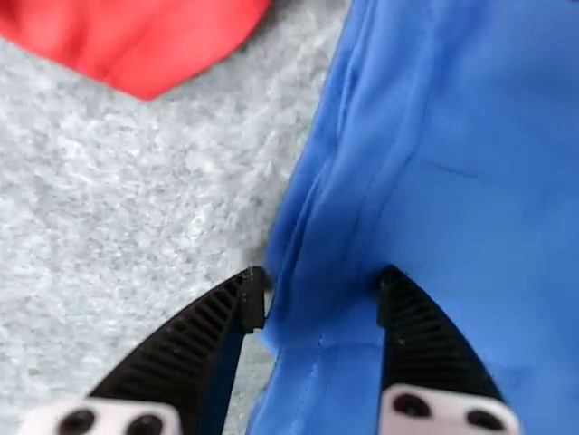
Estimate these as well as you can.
Give the depth of the blue shirt @ (452, 136) relative to the camera.
A. 22 cm B. 97 cm C. 46 cm D. 10 cm
Answer: D
Give the depth of pixel (462, 77) relative to the camera.
A. 20 cm B. 9 cm C. 30 cm D. 14 cm
Answer: B
Give the depth of the red shirt @ (137, 35) relative to the camera.
A. 8 cm B. 12 cm C. 5 cm D. 3 cm
Answer: A
Give the depth of pixel (396, 75) relative to the camera.
A. 9 cm B. 17 cm
Answer: A
Give the depth of pixel (574, 189) relative to the camera.
A. 11 cm B. 4 cm C. 6 cm
Answer: A
Give the depth of pixel (114, 391) relative to the camera.
A. 4 cm B. 8 cm C. 2 cm D. 1 cm
Answer: B
For pixel (450, 391) and pixel (63, 126), whose distance to the camera is larger?
A. pixel (63, 126) B. pixel (450, 391)
Answer: A
